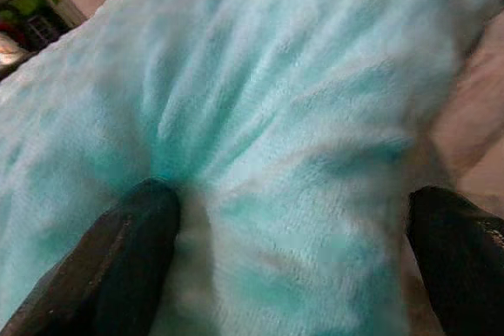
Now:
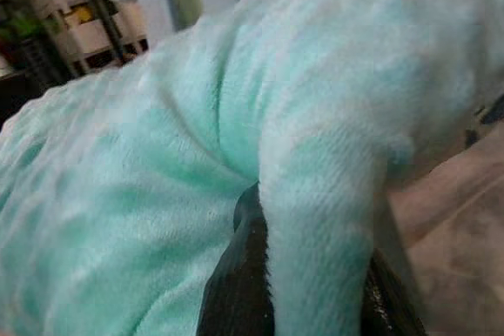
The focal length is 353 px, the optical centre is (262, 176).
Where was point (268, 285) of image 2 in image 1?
moved
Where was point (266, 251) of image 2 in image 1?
moved
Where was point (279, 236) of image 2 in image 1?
moved
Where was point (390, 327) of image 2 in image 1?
on the gripper
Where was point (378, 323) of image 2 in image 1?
on the gripper
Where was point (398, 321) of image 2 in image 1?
on the gripper
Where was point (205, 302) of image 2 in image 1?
on the gripper
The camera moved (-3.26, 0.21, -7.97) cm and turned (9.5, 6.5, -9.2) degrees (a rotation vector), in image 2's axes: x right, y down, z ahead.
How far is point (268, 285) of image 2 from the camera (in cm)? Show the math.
In image 1: it moved, so can't triangulate
Estimated depth: about 6.2 cm
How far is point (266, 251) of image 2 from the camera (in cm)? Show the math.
In image 1: it moved, so can't triangulate
Estimated depth: about 6.4 cm
